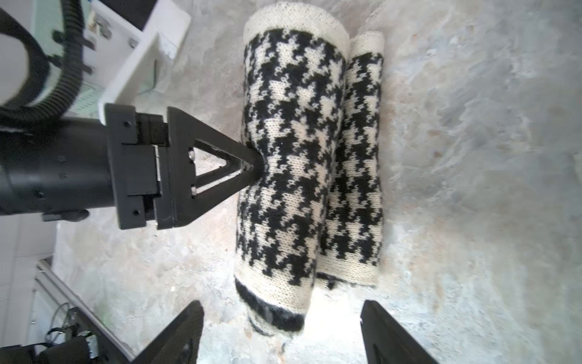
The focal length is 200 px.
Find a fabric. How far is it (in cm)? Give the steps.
Pixel: (352, 230)
Endpoints: (345, 280), (379, 33)
Span in the image = √((379 − 345)² + (280 − 33)²) = 249 px
Physical span ≈ 21.9 cm
Distance = focal length × physical span ÷ span in the image = 200 × 21.9 ÷ 249 = 17.6 cm
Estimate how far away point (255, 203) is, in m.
0.17
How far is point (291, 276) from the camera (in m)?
0.15
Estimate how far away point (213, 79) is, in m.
0.30
